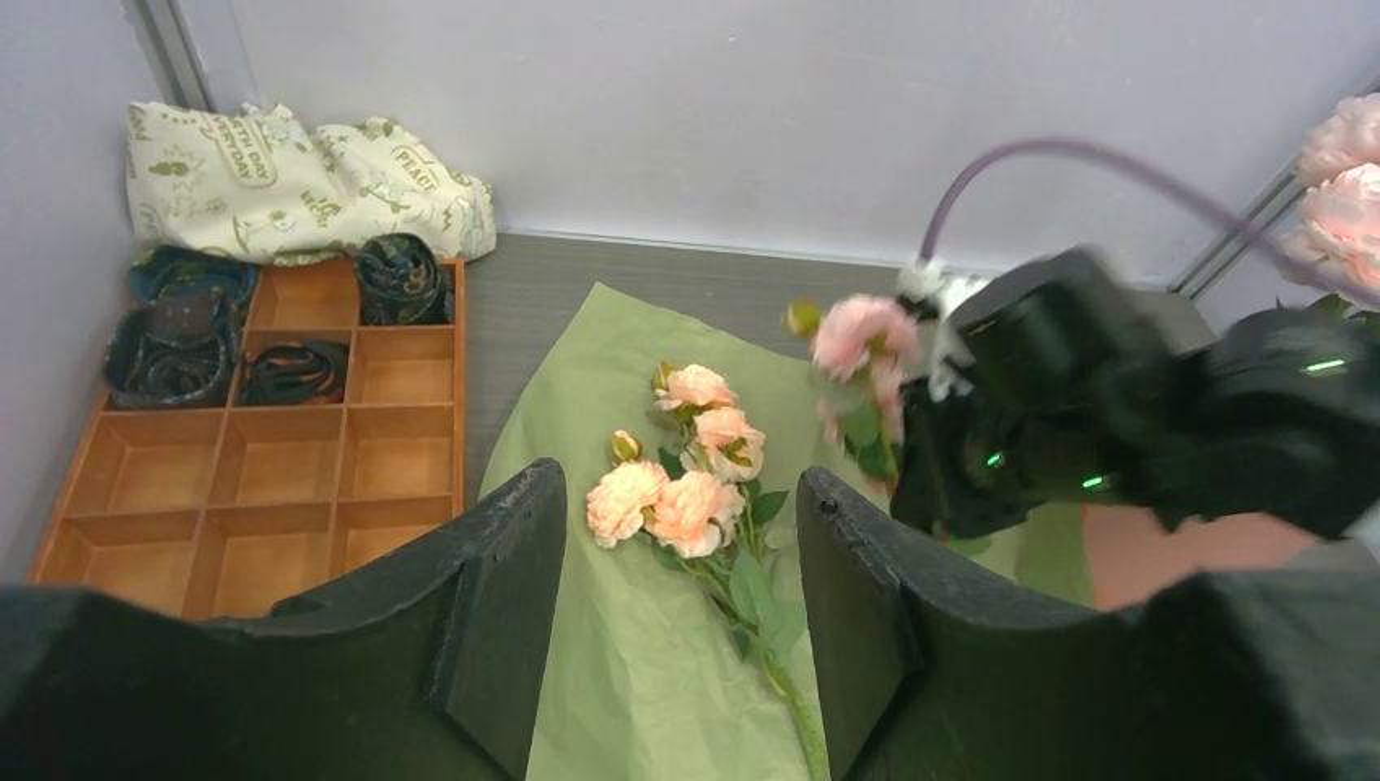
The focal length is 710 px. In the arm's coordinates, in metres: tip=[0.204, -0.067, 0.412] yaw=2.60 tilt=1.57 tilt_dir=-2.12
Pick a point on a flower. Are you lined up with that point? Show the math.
Flower: at (630, 487)
Going straight down, the gripper lands: below the image
Offset right in the image ≈ 0.025 m
Offset up in the image ≈ 0.215 m
Image right, in the arm's axes = (cos(yaw), sin(yaw)) = (cos(2.60), sin(2.60)) = (-0.857, 0.516)
Image up, in the arm's axes = (-sin(yaw), cos(yaw)) = (-0.516, -0.857)
Move = offset right × image right + offset up × image up = 0.025 × (-0.857, 0.516) + 0.215 × (-0.516, -0.857) = (-0.132, -0.171) m
Target = tip + move = (0.204, -0.067) + (-0.132, -0.171) = (0.072, -0.238) m
Distance to move = √((-0.132)² + (-0.171)²) = 0.216 m
Lined up (within 0.02 m)? 0.216 ≥ 0.02, so no
